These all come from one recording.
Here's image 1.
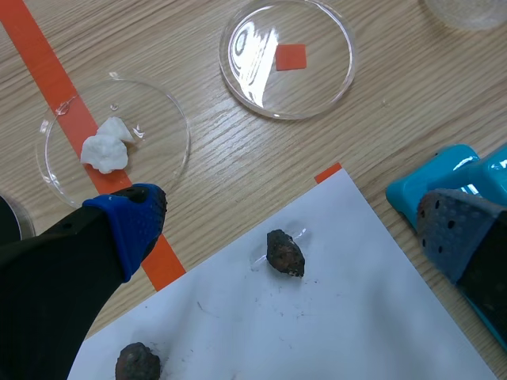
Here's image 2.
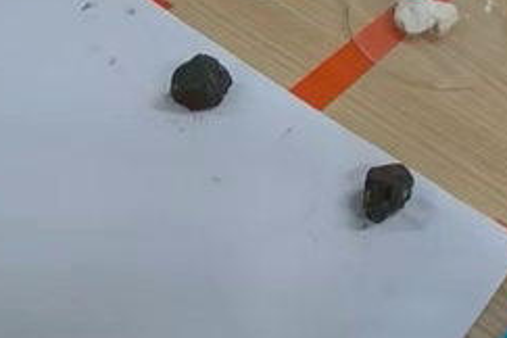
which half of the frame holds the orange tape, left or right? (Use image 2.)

right

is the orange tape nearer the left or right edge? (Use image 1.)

left

